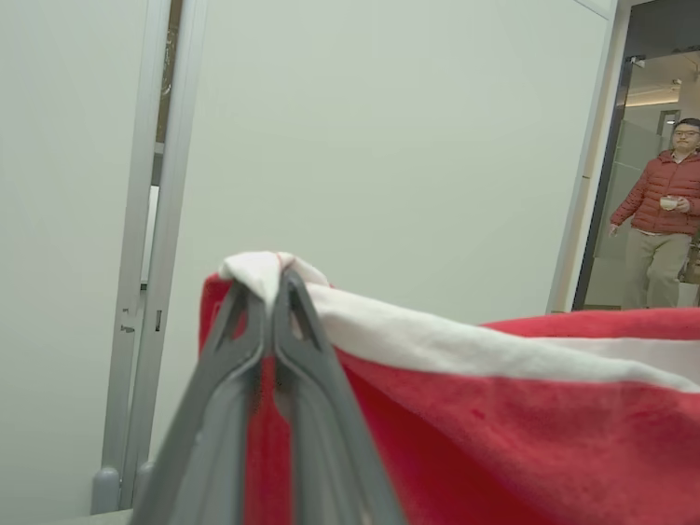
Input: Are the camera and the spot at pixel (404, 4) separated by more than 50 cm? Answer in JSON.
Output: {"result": true}
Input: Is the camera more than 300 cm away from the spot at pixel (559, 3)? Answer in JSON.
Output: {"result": false}
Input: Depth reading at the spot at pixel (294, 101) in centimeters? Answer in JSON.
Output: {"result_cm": 75.1}
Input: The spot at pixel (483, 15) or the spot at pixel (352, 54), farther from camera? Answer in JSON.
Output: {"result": "spot at pixel (483, 15)"}
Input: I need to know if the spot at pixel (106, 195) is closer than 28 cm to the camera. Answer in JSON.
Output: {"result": false}
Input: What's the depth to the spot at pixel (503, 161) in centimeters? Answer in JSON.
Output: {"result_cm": 108.8}
